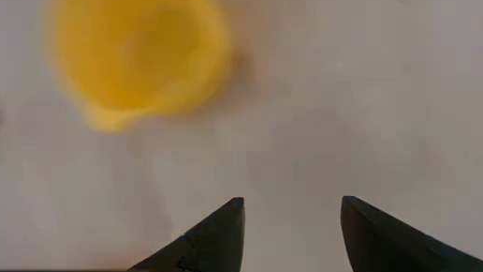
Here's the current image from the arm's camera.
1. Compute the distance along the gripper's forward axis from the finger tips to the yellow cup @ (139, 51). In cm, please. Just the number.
8.7
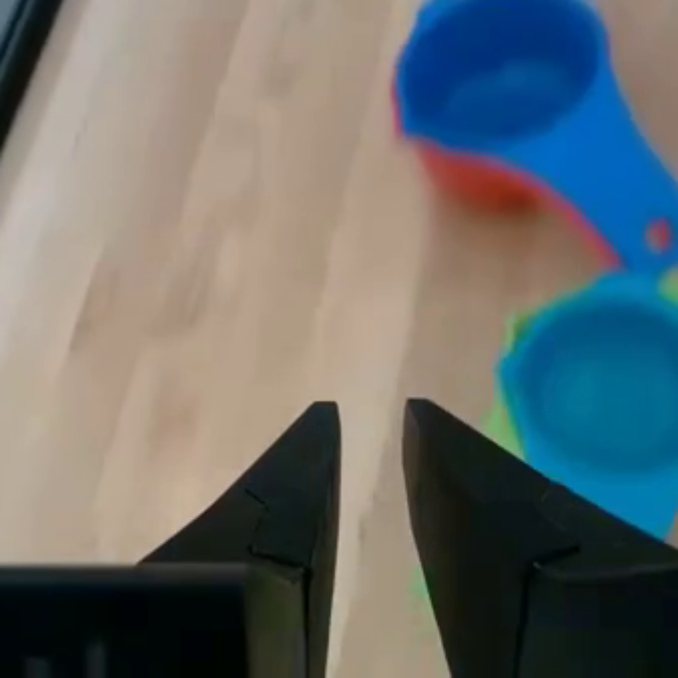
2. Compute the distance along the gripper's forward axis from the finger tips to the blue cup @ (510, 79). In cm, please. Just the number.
20.4
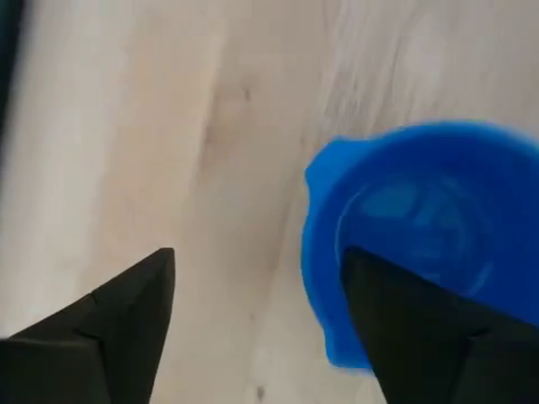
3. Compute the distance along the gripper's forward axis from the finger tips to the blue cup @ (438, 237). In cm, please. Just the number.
1.9
